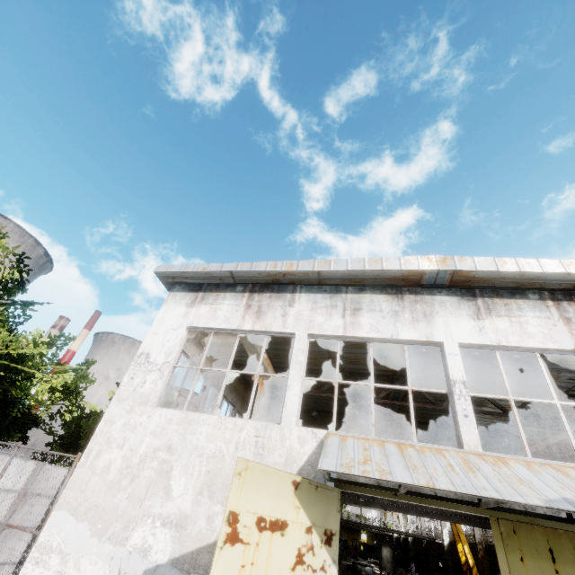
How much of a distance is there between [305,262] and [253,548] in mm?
7279

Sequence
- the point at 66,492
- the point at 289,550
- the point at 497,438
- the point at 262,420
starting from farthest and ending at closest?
the point at 497,438, the point at 262,420, the point at 66,492, the point at 289,550

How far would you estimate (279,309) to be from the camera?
9.42 m

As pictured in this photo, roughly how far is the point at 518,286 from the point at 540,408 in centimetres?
1033

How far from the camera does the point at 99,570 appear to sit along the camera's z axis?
589cm

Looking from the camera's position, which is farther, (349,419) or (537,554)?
(349,419)

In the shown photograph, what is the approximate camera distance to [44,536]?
21.1ft

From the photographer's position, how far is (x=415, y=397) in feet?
53.7

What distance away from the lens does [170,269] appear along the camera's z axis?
1060cm

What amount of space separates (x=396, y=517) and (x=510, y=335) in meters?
95.0

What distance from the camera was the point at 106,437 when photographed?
300 inches

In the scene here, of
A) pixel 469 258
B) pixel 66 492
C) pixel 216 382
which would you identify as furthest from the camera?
pixel 216 382

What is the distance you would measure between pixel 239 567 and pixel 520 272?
9.47 m

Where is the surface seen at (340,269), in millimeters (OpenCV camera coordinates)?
(1726, -595, 9281)

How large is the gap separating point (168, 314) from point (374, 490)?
792 cm

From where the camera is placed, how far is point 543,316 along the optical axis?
7836 mm

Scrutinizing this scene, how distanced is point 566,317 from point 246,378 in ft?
49.7

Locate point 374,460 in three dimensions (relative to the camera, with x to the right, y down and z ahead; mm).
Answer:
(1642, 3276, 5445)

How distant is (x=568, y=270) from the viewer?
25.9ft

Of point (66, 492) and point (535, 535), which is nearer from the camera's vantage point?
point (535, 535)

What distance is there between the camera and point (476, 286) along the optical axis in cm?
888

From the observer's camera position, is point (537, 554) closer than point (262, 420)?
Yes

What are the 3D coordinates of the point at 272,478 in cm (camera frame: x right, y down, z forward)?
(-26, 333, 502)
